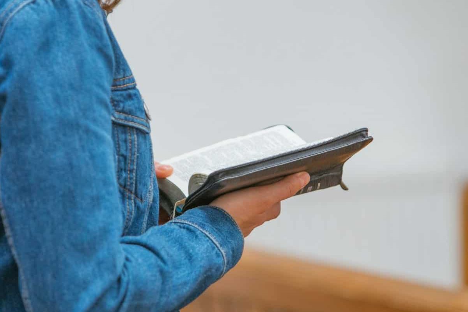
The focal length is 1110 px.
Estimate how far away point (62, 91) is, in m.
0.972
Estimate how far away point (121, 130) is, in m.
1.088
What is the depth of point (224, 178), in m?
1.144
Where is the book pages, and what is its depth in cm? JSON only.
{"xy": [233, 153], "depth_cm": 139.9}
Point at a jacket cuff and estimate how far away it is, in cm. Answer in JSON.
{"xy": [217, 231], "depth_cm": 114.3}
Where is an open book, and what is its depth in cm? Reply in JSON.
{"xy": [256, 165], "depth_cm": 116.6}
